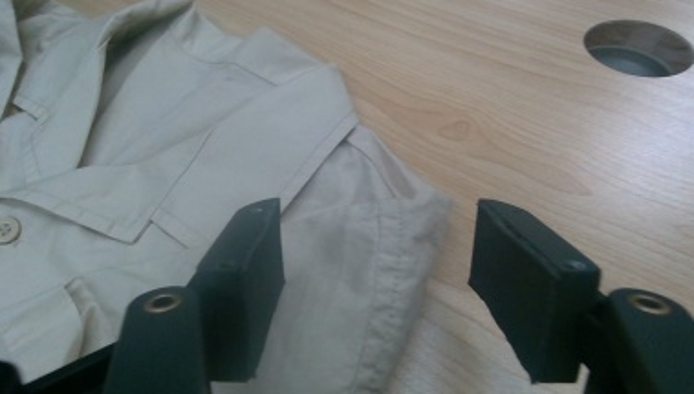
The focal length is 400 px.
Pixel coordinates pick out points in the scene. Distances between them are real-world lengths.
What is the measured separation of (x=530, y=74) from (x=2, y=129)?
257 mm

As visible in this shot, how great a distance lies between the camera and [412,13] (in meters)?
0.24

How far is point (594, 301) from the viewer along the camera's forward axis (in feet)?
0.22

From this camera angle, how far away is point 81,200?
0.15m

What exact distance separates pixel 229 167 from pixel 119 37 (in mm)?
116

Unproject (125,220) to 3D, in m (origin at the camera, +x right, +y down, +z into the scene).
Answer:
(-0.084, 0.009, 0.150)

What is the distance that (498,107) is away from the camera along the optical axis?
7.22 inches

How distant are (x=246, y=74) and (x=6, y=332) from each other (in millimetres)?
134

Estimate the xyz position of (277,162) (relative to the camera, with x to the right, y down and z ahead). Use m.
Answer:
(-0.027, -0.014, 0.156)

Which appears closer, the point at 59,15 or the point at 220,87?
the point at 220,87

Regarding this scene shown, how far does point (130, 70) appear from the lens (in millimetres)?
204

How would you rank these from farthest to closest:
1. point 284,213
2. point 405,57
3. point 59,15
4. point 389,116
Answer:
point 59,15 → point 405,57 → point 389,116 → point 284,213

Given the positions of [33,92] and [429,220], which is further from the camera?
[33,92]

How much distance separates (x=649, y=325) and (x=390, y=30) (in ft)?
0.67

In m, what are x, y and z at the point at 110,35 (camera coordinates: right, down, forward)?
(-0.119, -0.081, 0.199)

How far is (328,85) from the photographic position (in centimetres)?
17.9

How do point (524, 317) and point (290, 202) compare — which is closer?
point (524, 317)

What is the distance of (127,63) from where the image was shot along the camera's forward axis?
0.681ft

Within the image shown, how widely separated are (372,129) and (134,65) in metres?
0.13

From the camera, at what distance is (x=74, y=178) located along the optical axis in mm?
157

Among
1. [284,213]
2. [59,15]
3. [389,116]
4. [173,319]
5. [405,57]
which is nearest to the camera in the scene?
[173,319]

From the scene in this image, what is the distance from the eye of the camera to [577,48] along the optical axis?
20.6cm

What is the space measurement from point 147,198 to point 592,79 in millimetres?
207
